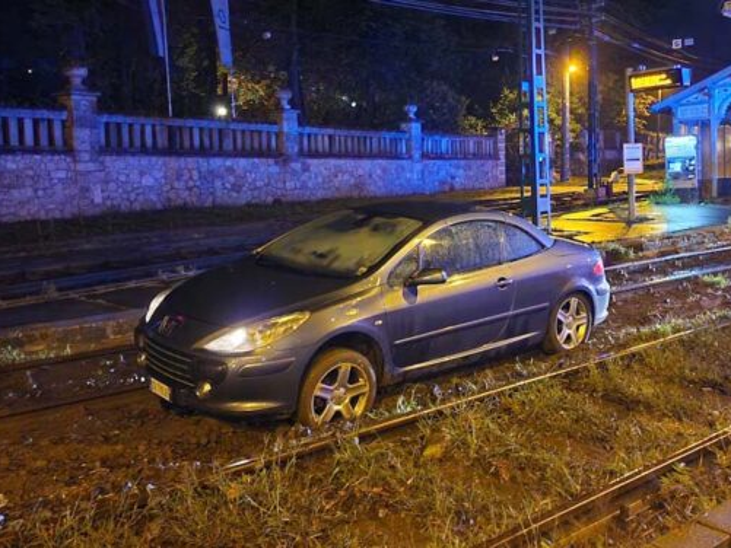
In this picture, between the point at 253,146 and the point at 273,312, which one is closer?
the point at 273,312

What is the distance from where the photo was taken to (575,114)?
4752 cm

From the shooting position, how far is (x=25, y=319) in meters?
9.93

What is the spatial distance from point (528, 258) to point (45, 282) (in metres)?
8.45

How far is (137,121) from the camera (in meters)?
21.5

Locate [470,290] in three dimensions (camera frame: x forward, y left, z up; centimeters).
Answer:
(661, -83, -13)

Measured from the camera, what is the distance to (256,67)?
103 feet

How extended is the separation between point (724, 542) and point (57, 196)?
1824 cm

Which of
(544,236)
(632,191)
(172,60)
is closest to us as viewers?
(544,236)

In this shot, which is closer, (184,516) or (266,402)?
(184,516)

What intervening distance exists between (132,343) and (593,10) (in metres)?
28.7

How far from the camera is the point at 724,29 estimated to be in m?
57.0

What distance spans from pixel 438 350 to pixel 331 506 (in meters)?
2.23

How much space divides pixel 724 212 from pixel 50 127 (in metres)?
17.1

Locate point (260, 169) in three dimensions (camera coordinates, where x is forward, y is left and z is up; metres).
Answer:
(25.01, 3.15, 3.12)

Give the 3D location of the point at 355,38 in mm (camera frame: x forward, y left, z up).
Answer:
(32467, 398, 9137)

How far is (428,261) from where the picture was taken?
252 inches

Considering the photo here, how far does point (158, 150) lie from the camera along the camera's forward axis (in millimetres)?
21946

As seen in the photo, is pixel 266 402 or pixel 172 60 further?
pixel 172 60

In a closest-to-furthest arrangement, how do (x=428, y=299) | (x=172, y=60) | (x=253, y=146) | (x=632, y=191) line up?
(x=428, y=299) < (x=632, y=191) < (x=253, y=146) < (x=172, y=60)

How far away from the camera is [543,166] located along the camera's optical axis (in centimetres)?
1651

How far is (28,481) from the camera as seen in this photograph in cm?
493

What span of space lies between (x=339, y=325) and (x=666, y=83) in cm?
1675
